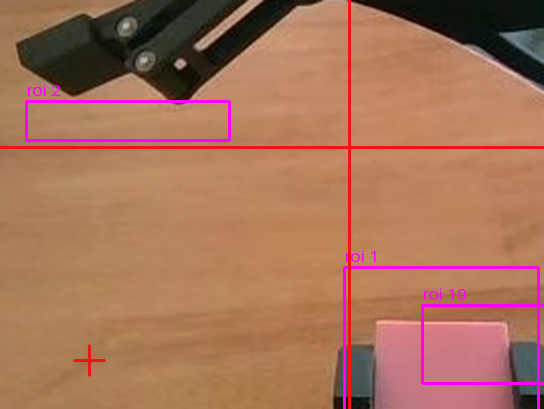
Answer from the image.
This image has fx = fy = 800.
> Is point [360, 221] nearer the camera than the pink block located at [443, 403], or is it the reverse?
the pink block located at [443, 403]
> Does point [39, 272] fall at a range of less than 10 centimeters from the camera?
no
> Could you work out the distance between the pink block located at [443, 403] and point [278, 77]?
about 24.5 centimeters
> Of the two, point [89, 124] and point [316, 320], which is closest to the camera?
point [316, 320]
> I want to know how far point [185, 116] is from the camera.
about 37.5 centimeters
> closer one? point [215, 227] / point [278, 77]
point [215, 227]
